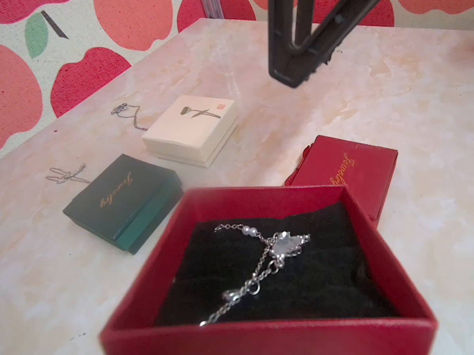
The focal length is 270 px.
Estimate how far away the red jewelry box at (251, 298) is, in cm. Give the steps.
Actual size ≈ 7.1 cm
Endpoints: (119, 305), (417, 291)
Apparent size = sqrt((417 - 119)^2 + (305 - 291)^2) = 298 px
Depth = focal length * actual size / apparent size = 270 * 7.1 / 298 = 6.4 cm
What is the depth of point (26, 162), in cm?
39.5
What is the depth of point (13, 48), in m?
0.423
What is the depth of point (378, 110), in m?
0.338
